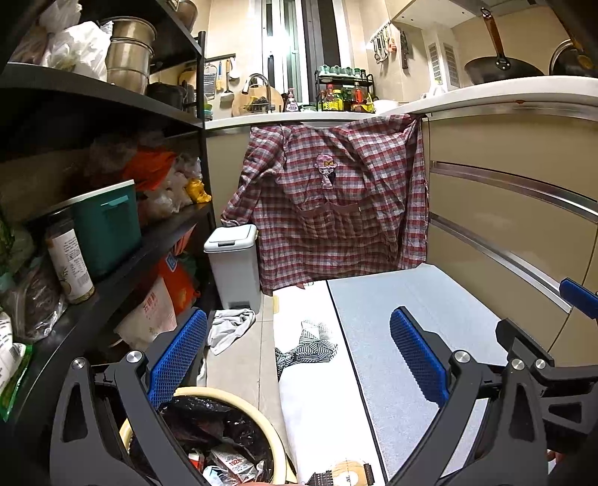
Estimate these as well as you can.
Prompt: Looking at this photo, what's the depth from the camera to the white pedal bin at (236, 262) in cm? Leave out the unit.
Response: 83.5

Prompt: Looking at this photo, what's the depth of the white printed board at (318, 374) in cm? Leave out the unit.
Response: 31.8

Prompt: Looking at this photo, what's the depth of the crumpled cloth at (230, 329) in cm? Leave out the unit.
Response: 82.0

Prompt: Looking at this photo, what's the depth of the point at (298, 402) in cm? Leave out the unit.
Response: 27.6

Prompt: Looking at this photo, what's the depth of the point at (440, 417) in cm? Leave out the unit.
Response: 4.0

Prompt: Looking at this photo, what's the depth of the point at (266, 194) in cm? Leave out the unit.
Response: 97.9

